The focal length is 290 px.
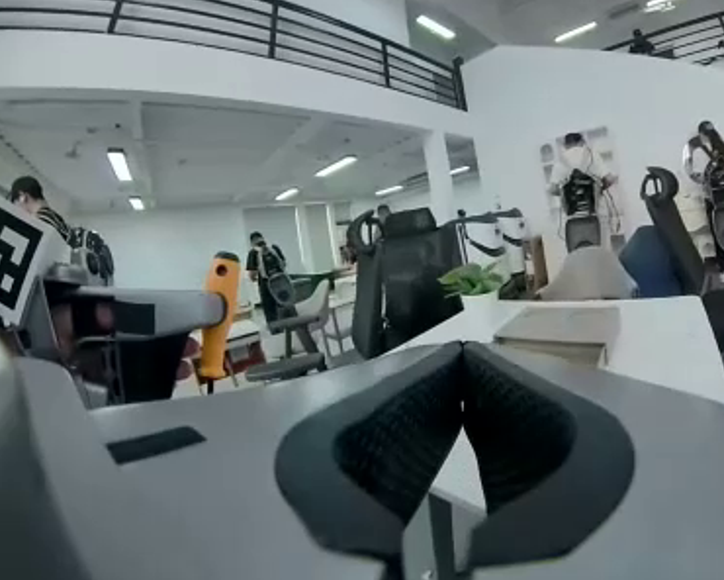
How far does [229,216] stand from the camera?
7.226 metres

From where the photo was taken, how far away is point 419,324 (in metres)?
1.862

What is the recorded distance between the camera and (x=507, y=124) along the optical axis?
3.272 meters

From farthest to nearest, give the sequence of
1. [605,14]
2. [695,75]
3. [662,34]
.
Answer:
1. [605,14]
2. [662,34]
3. [695,75]

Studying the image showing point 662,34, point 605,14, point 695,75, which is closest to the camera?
point 695,75

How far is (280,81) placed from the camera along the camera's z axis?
8.084 feet

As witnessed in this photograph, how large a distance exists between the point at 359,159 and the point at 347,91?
230.8 cm

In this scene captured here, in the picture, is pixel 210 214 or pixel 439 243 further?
pixel 210 214

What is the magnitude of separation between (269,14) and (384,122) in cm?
176.1

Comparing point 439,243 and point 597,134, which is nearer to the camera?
point 439,243

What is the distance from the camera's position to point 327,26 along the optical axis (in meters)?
2.723

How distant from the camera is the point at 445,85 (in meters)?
3.818

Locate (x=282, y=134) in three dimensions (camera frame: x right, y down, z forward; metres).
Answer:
(-1.142, -1.929, 3.646)

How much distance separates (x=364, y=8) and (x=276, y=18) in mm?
1453

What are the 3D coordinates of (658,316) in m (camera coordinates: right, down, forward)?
(0.651, 0.114, 0.472)

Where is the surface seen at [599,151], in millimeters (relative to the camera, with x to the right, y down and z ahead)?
(2653, -1478, 2354)

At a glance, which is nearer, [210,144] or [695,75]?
[695,75]

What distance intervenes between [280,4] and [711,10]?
821.1 centimetres

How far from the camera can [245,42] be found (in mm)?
2422

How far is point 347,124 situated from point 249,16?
1.743 m

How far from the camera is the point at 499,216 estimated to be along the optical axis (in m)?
3.179

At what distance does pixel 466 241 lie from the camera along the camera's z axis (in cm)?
308.2

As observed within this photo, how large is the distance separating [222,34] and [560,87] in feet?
12.977
